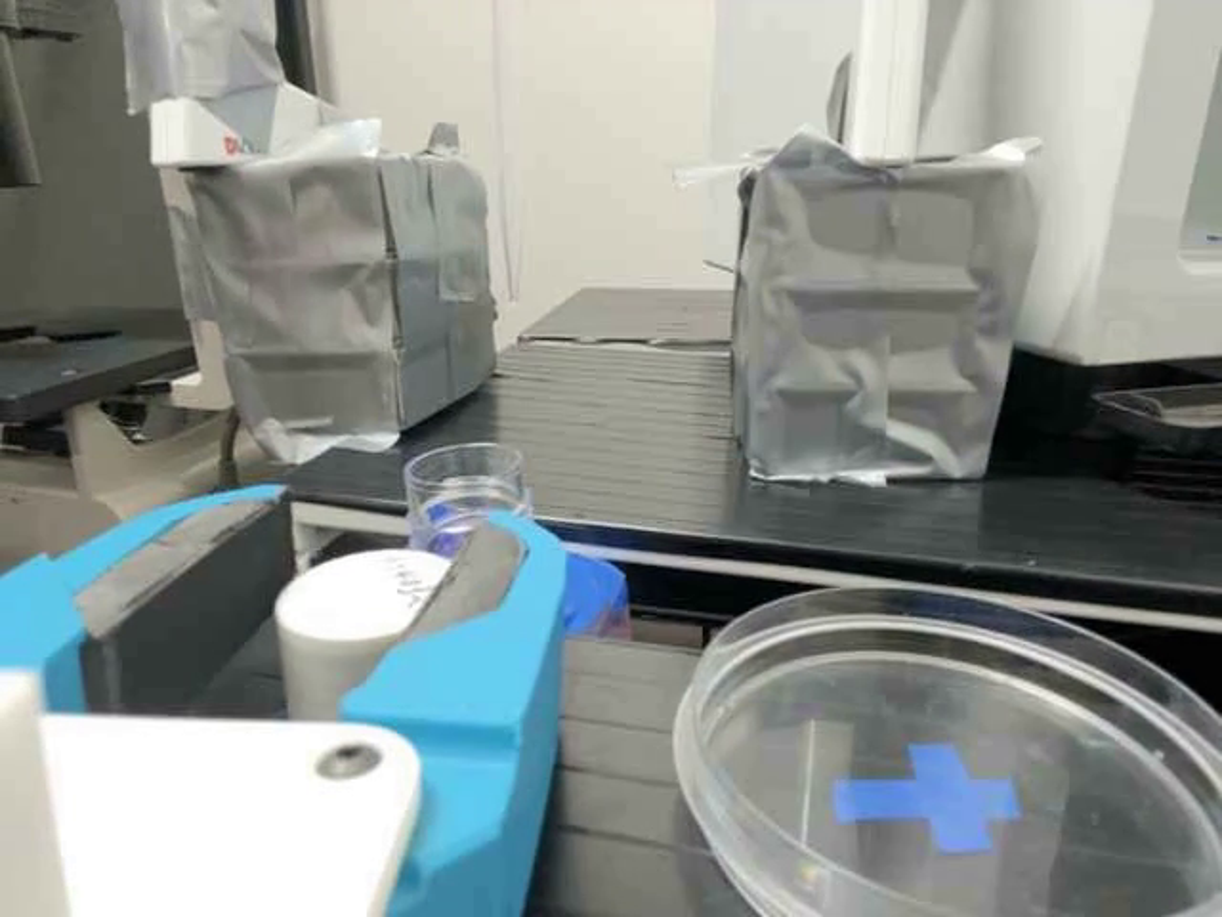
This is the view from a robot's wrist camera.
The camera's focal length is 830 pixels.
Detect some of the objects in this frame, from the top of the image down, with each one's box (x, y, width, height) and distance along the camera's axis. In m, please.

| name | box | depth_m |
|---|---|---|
| white machine | [712, 0, 510, 367] | 0.275 |
| white machine | [0, 2, 330, 562] | 0.407 |
| gray tape covered box | [164, 122, 331, 338] | 0.341 |
| gray tape covered box | [733, 134, 306, 349] | 0.291 |
| black plastic tray | [1094, 384, 128, 71] | 0.278 |
| clear plastic cup | [405, 443, 126, 115] | 0.239 |
| clear petri dish | [674, 590, 548, 327] | 0.157 |

